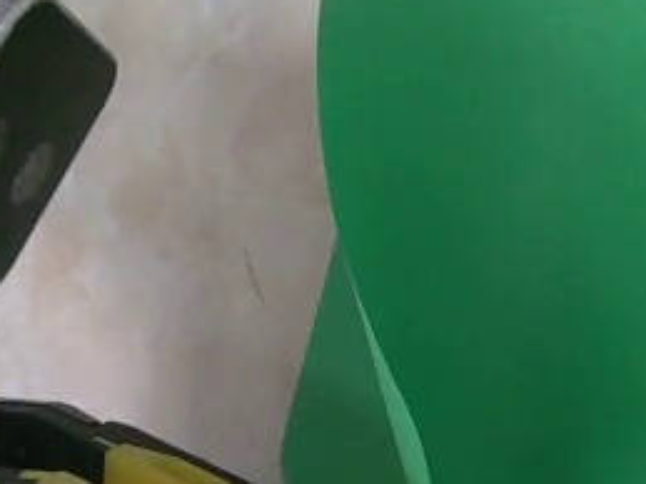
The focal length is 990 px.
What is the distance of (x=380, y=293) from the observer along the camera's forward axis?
0.166m

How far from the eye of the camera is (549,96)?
0.145 m

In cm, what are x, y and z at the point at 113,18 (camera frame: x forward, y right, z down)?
(25.4, -5.0, -5.4)

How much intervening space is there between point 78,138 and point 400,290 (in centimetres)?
5.6

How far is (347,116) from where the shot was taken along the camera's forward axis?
7.04 inches

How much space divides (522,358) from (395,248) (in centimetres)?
3.2

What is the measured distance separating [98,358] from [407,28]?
0.120m

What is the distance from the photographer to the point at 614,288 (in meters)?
0.132

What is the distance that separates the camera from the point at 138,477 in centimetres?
15.2

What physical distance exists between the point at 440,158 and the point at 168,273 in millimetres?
85

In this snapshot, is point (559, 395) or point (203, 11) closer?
point (559, 395)

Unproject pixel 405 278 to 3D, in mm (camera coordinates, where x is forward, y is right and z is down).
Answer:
(162, 14, 6)

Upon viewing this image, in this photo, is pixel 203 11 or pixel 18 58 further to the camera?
pixel 203 11

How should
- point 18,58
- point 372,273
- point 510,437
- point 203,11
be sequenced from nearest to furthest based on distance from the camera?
point 18,58 → point 510,437 → point 372,273 → point 203,11

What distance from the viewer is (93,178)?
255 mm

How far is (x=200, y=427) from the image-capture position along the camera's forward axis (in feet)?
0.681

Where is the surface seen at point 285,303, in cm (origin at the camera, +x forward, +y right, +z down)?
(19.0, -0.7, 1.2)

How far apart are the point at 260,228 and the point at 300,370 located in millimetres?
31

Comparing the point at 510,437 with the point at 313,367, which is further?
the point at 313,367

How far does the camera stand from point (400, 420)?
160 millimetres

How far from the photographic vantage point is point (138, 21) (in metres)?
0.244

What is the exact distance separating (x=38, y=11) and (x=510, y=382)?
80 mm

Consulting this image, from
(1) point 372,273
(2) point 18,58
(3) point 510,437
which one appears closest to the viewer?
(2) point 18,58
